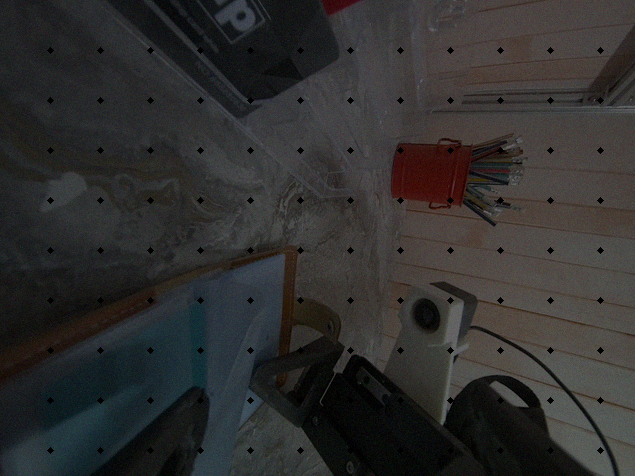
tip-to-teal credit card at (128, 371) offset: Left 6.9 cm, then up 1.2 cm, then forward 0.2 cm
